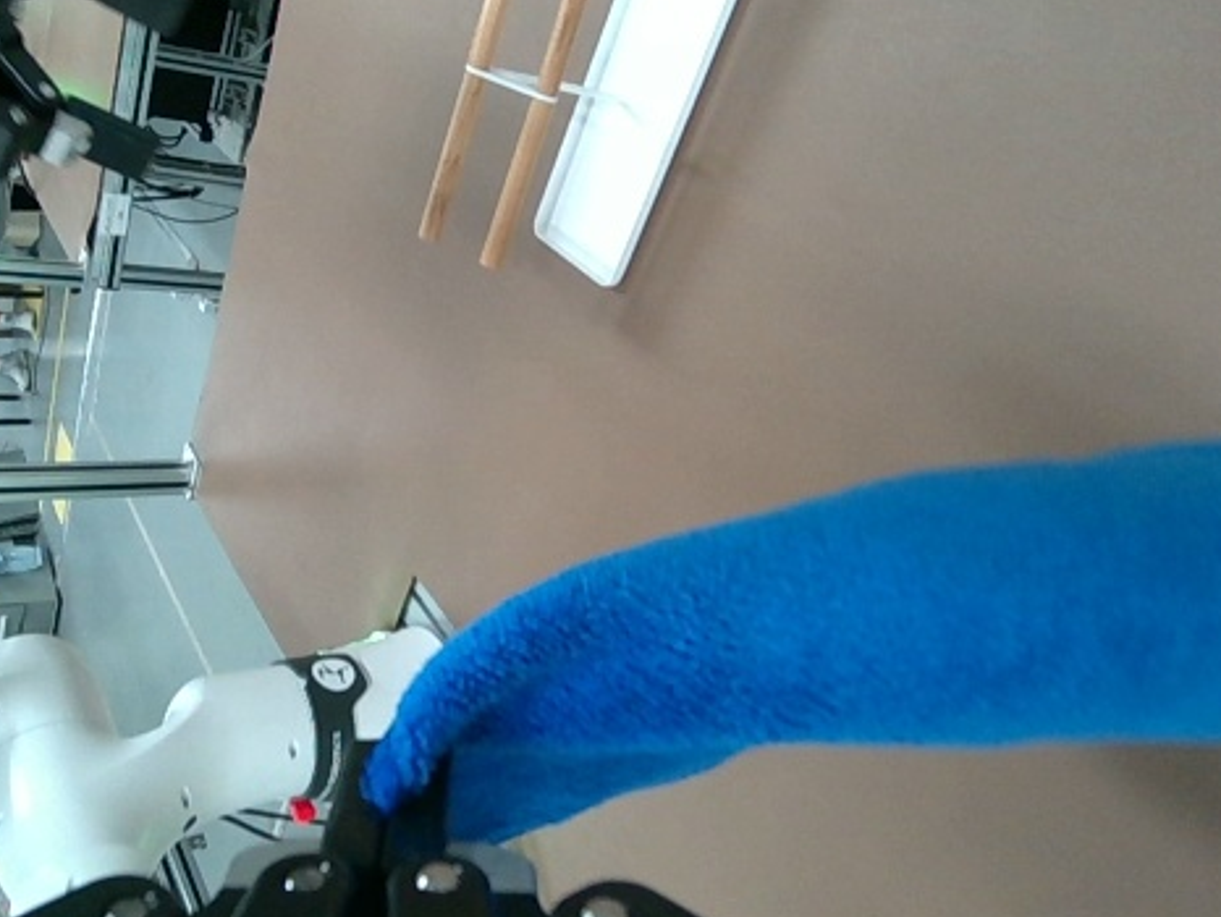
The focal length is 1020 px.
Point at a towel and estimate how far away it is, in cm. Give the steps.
Pixel: (1112, 598)
Endpoints: (817, 498), (850, 742)
Span in pixels = √((850 - 817)² + (742 - 498)²) = 246 px
Physical span ≈ 4.2 cm
Depth = focal length × physical span / span in pixels = 1020 × 4.2 / 246 = 17.4 cm
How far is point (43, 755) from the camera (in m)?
0.616
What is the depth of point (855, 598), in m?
0.167
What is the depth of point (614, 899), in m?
0.110
